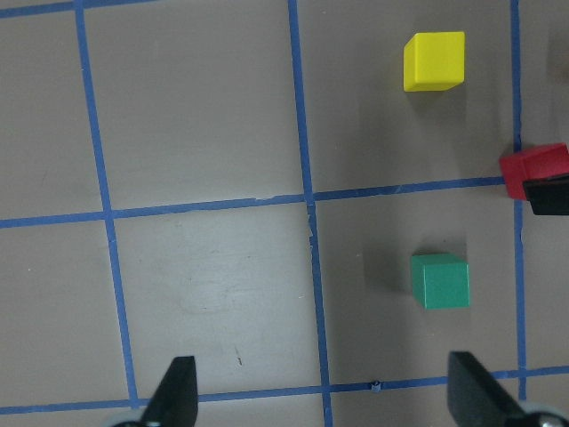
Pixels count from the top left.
Q1. How far is the yellow cube at 433,55 from where the fingertips are? [inches] Leave out the unit.
A1. 14

Q2. how far left-right is the green cube at 441,284 relative to the hand
[inches] Leave out the unit. Count right as positive.
A2. 6

Q3. Approach-axis distance from fingertips to the green cube at 441,284, please. [inches] Leave out the unit.
A3. 11

